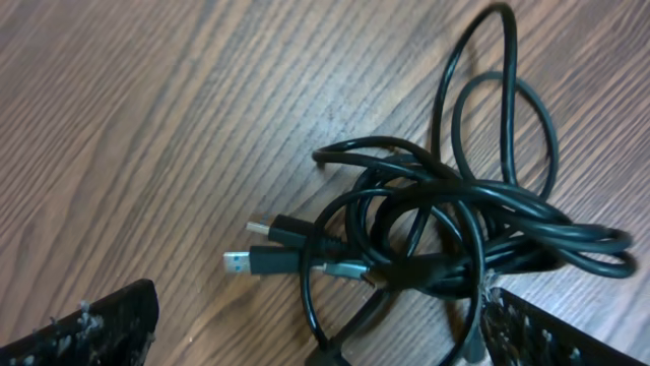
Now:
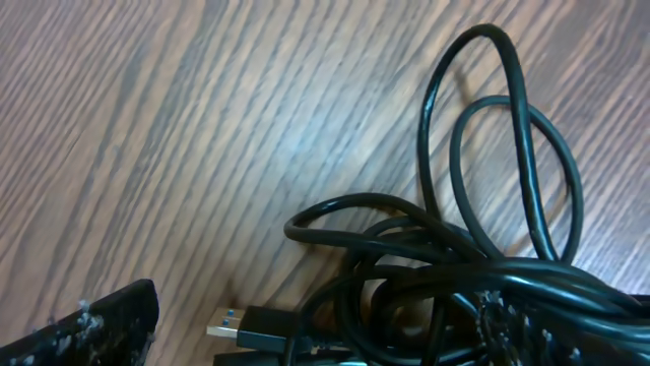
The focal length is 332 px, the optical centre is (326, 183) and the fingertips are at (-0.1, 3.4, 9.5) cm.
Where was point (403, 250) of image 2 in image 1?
[403, 171]
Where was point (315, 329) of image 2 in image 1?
[326, 236]
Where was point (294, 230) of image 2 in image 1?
[321, 153]
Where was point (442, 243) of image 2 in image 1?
[435, 173]
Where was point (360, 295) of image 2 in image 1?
[366, 210]
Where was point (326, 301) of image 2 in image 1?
[340, 209]
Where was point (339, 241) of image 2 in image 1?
[356, 161]
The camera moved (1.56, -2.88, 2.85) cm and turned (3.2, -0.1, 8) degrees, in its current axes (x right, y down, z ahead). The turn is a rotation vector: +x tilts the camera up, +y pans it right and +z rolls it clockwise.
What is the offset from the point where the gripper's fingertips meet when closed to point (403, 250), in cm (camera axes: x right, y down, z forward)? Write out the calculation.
In image 1: (403, 171)
Lens distortion: small
Corrected for the turn = (403, 171) rotated by (-3.2, 0.1, -8) degrees = (402, 179)
Shift in y = 179 − 250 = -71 px
Pixels from centre = 179 − 183 = -4 px
Depth = (focal length × move down − pixels from centre × move ahead) / shift = (332 × (-2.88) − (-4) × 2.85) / (-71) = (-956.16 − (-11.4)) / (-71) = -944.76 / (-71) = 13.3 cm
Right of the camera = (x − centre x) × depth / focal length = (403 − 326) × 13.3 / 332 = 3.1 cm
Down from the camera = (y − centre y) × depth / focal length = (250 − 183) × 13.3 / 332 = 2.7 cm
From the fingertips = (right, down, depth) − fingertips = (3.1, 2.7, 13.3) − (-0.1, 3.4, 9.5) = (3.2, -0.7, 3.8) cm
Between the fingers? no
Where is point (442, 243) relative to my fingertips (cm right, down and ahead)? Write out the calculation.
In image 1: (435, 173)
Lens distortion: small
Corrected for the turn = (435, 173) rotated by (-3.2, 0.1, -8) degrees = (434, 176)
Shift in y = 176 − 243 = -67 px
Pixels from centre = 176 − 183 = -7 px
Depth = (focal length × move down − pixels from centre × move ahead) / shift = (332 × (-2.88) − (-7) × 2.85) / (-67) = (-956.16 − (-19.95)) / (-67) = -936.21 / (-67) = 14.0 cm
Right of the camera = (x − centre x) × depth / focal length = (442 − 326) × 14.0 / 332 = 4.9 cm
Down from the camera = (y − centre y) × depth / focal length = (243 − 183) × 14.0 / 332 = 2.5 cm
From the fingertips = (right, down, depth) − fingertips = (4.9, 2.5, 14.0) − (-0.1, 3.4, 9.5) = (5.0, -0.9, 4.5) cm
Between the fingers? no
